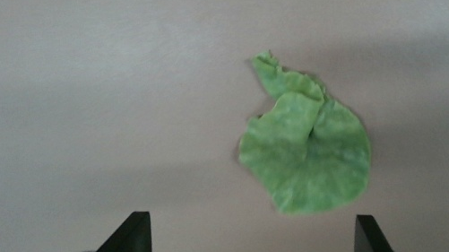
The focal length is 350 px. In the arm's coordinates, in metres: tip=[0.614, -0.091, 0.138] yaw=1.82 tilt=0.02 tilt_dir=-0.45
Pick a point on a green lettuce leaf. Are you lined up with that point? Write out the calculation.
Green lettuce leaf: at (305, 149)
Going straight down, the gripper lands at: (265, 156)
Gap right in the picture ≈ 0.034 m
Gap up in the picture ≈ 0.006 m
Picture right, in the arm's axes = (cos(yaw), sin(yaw)) = (cos(1.82), sin(1.82)) = (-0.247, 0.969)
Picture up, in the arm's axes = (-sin(yaw), cos(yaw)) = (-0.969, -0.247)
Move = gap right × picture right + gap up × picture up = 0.034 × (-0.247, 0.969) + 0.006 × (-0.969, -0.247) = (-0.014, 0.031) m
Goal = tip + move = (0.614, -0.091) + (-0.014, 0.031) = (0.600, -0.060) m
Length of the move = √((-0.014)² + 0.031²) = 0.034 m
Lined up (within 0.02 m)? 0.034 ≥ 0.02, so no
